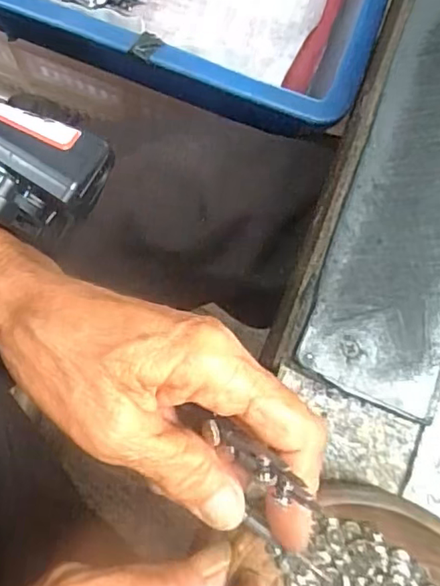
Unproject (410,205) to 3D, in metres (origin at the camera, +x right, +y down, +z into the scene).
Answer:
(0.083, -0.042, 0.253)

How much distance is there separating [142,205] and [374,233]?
0.13 metres

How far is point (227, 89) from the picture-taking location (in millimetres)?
301

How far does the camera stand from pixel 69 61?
37.3 centimetres

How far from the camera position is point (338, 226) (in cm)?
24.9

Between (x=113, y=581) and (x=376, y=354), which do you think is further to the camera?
(x=376, y=354)

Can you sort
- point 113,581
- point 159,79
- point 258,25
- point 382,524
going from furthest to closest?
1. point 258,25
2. point 159,79
3. point 382,524
4. point 113,581

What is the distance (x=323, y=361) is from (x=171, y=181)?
0.444 ft

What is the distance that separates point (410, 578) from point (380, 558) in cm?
1.3

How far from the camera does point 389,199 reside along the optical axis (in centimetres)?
25.2

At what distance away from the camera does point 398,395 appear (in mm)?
245

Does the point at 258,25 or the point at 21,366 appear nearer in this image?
the point at 21,366

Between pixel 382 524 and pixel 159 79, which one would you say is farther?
pixel 159 79

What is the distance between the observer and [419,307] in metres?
0.25

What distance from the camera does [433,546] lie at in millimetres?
238

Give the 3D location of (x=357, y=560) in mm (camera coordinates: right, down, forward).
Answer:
(47, 92, 235)

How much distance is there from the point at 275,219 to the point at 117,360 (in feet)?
0.57

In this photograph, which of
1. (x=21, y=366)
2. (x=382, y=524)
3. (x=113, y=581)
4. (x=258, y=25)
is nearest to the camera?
(x=21, y=366)

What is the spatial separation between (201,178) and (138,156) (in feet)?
0.13

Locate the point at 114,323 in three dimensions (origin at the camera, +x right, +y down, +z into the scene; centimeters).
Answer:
(-3.6, 0.9, 18.0)

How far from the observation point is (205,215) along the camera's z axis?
321 millimetres

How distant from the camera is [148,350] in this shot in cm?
17.5

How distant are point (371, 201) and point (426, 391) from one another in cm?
7.9
